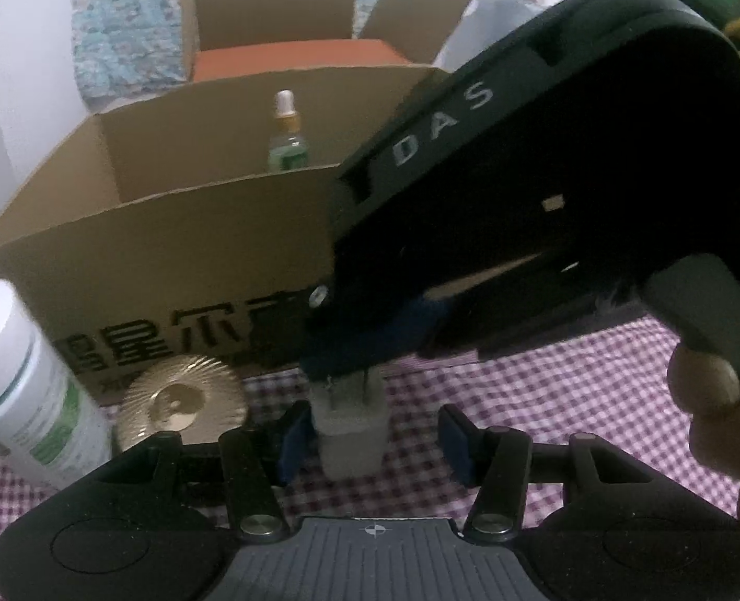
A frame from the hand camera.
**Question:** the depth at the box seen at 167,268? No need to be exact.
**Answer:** 13 centimetres

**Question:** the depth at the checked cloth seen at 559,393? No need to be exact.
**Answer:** 19 centimetres

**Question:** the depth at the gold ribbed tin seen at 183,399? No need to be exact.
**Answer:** 14 centimetres

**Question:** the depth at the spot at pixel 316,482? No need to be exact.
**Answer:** 15 centimetres

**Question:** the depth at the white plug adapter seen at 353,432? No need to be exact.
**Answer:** 12 centimetres

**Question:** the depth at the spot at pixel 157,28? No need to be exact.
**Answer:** 89 centimetres

